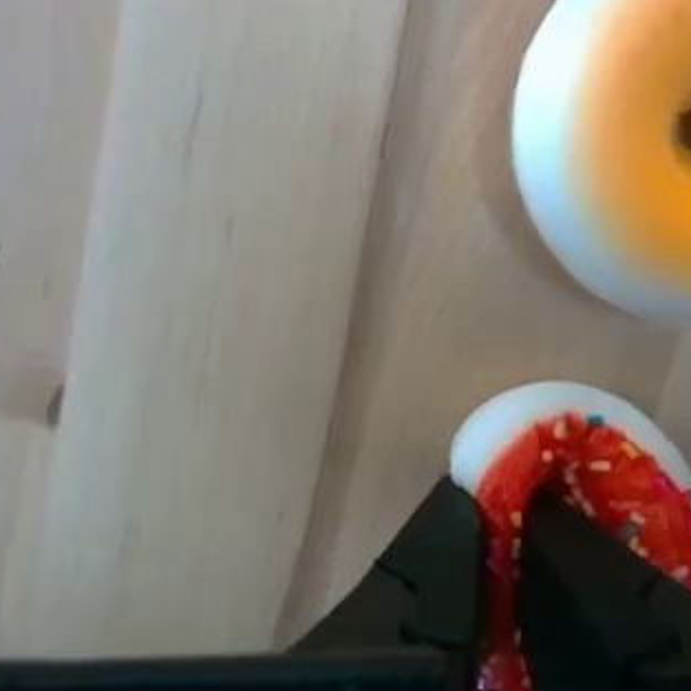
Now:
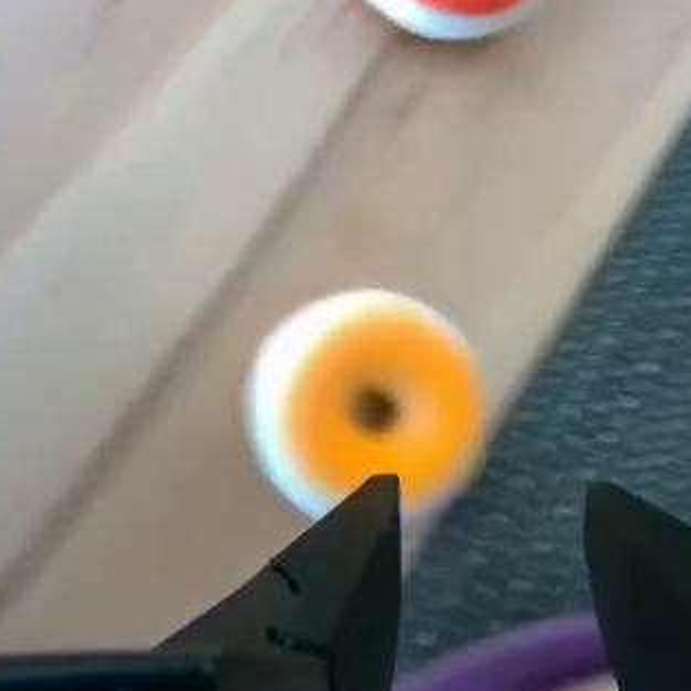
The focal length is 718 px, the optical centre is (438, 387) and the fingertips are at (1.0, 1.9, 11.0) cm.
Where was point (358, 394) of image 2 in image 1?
[684, 109]
